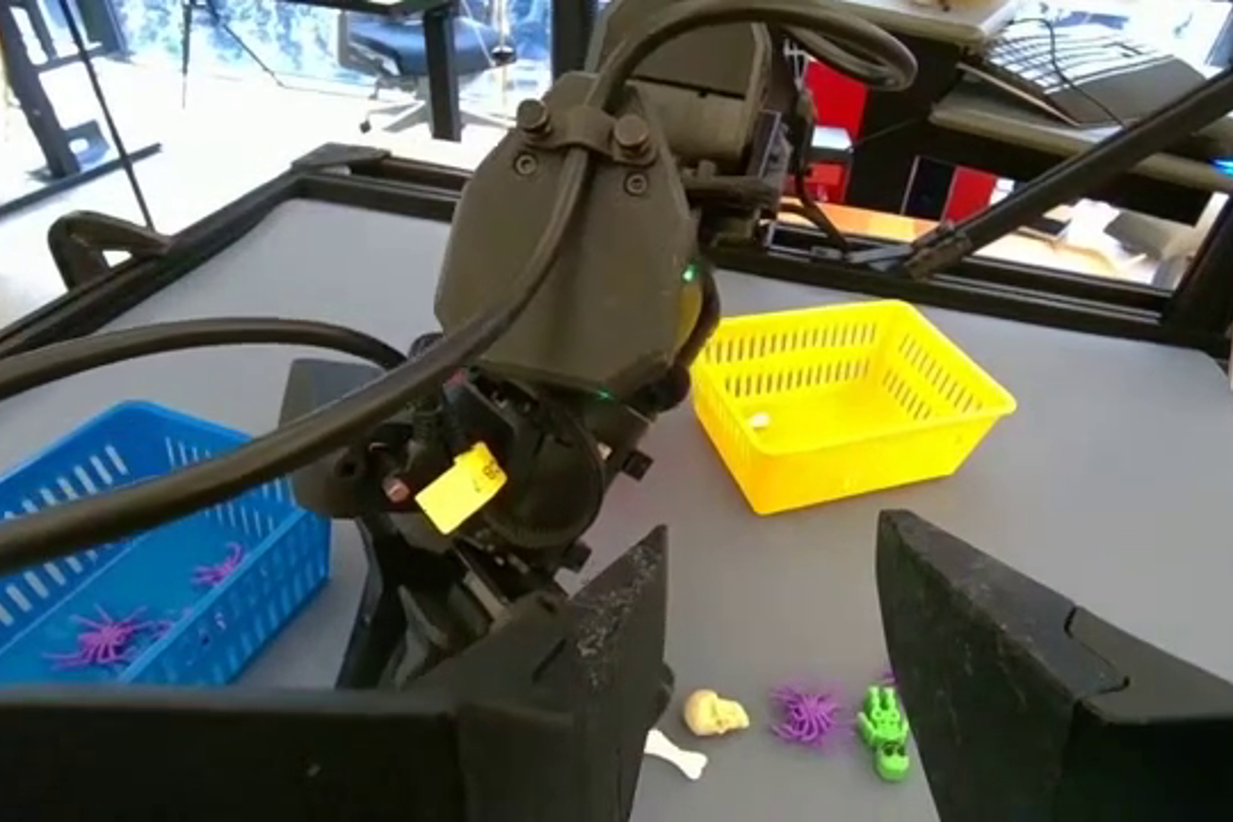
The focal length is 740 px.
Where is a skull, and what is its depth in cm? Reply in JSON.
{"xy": [713, 715], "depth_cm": 28.1}
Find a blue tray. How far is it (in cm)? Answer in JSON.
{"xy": [202, 626], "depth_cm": 24.9}
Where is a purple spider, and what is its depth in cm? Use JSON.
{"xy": [103, 642], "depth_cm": 28.5}
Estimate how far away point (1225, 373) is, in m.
0.531
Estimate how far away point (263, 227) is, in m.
0.566
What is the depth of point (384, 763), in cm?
3.6
